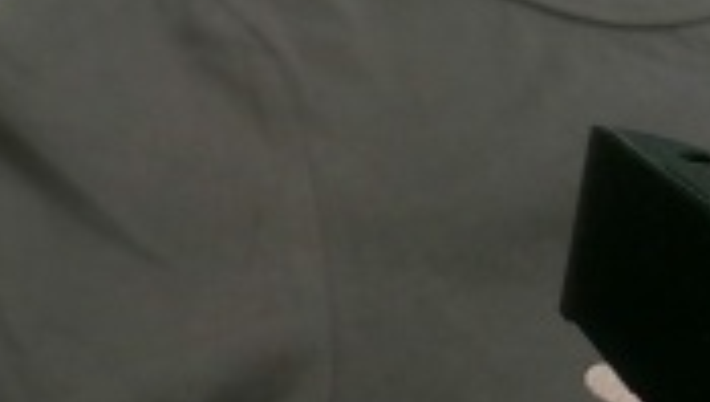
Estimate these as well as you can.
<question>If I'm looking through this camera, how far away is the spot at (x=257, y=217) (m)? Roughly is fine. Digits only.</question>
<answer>0.18</answer>
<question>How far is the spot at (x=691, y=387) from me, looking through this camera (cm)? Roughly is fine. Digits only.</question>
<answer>9</answer>
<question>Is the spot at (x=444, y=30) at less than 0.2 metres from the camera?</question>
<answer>no</answer>
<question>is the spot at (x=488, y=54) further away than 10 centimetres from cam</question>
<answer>yes</answer>
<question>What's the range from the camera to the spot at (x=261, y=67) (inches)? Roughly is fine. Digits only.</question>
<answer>8</answer>
